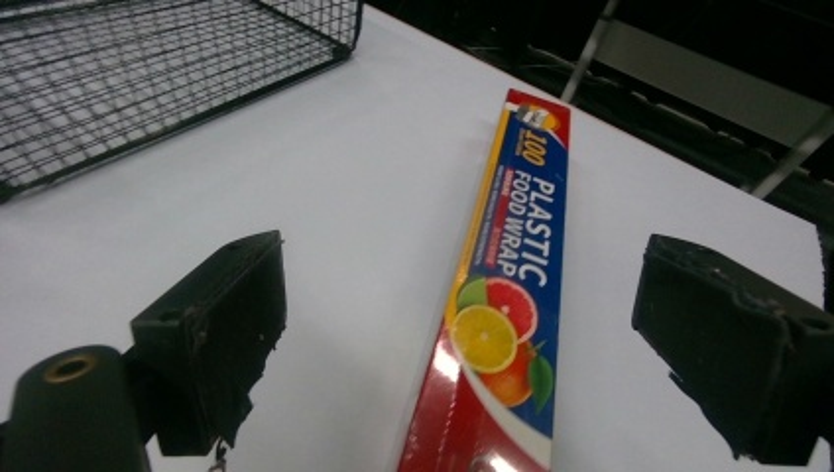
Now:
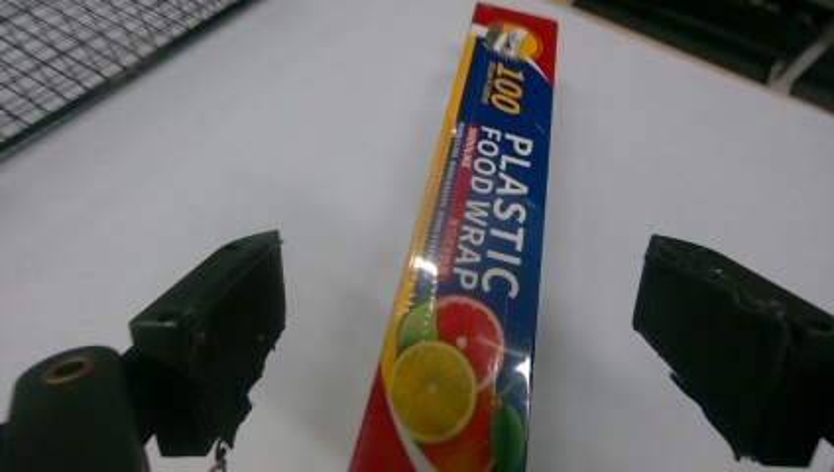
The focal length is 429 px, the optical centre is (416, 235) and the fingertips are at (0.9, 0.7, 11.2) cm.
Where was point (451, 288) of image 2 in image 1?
[496, 273]
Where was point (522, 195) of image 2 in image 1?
[546, 220]
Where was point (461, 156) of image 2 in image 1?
[501, 187]
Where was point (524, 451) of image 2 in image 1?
[552, 393]
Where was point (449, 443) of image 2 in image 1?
[498, 374]
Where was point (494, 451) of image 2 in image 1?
[531, 385]
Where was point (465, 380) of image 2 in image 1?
[508, 335]
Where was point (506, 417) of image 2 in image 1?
[539, 364]
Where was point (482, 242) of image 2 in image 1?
[518, 246]
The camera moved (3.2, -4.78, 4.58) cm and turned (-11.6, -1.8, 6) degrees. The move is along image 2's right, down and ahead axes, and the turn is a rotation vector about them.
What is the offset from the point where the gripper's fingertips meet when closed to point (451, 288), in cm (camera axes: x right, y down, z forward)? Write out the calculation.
Match in image 1: (496, 273)
Lens distortion: small
Without the rotation = (496, 273) rotated by (11.6, 1.8, -6) degrees = (509, 177)
Shift in y = 177 - 288 = -111 px
Pixels from centre = 177 - 235 = -58 px
Depth = (focal length * move down - pixels from centre * move ahead) / shift = (429 * (-4.78) - (-58) * 4.58) / (-111) = (-2050.62 - (-265.64)) / (-111) = -1784.98 / (-111) = 16.1 cm
Right of the camera = (x - centre x) * depth / focal length = (451 - 416) * 16.1 / 429 = 1.3 cm
Down from the camera = (y - centre y) * depth / focal length = (288 - 235) * 16.1 / 429 = 2.0 cm
From the fingertips = (right, down, depth) - fingertips = (1.3, 2.0, 16.1) - (0.9, 0.7, 11.2) = (0.4, 1.3, 4.9) cm
Between the fingers? no
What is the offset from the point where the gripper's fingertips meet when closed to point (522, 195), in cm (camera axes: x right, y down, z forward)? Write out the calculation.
Match in image 1: (546, 220)
Lens distortion: small
Without the rotation = (546, 220) rotated by (11.6, 1.8, -6) degrees = (558, 116)
Shift in y = 116 - 195 = -79 px
Pixels from centre = 116 - 235 = -119 px
Depth = (focal length * move down - pixels from centre * move ahead) / shift = (429 * (-4.78) - (-119) * 4.58) / (-79) = (-2050.62 - (-545.02)) / (-79) = -1505.6 / (-79) = 19.1 cm
Right of the camera = (x - centre x) * depth / focal length = (522 - 416) * 19.1 / 429 = 4.7 cm
Down from the camera = (y - centre y) * depth / focal length = (195 - 235) * 19.1 / 429 = -1.8 cm
From the fingertips = (right, down, depth) - fingertips = (4.7, -1.8, 19.1) - (0.9, 0.7, 11.2) = (3.8, -2.5, 7.9) cm
Between the fingers? no
